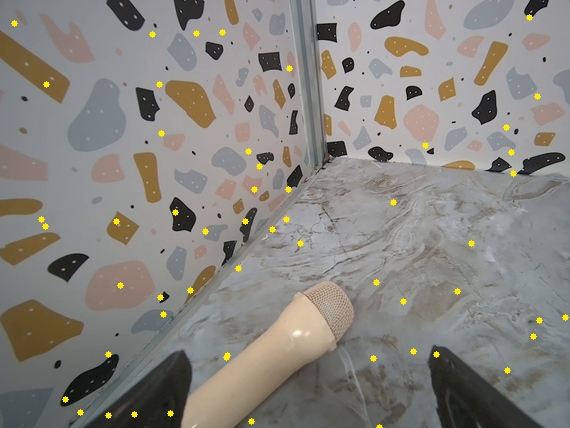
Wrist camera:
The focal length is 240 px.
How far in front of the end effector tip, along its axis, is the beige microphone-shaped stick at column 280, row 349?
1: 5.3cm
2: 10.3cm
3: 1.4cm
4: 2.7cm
1: 5.3cm

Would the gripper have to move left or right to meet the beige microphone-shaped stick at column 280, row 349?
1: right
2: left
2: left

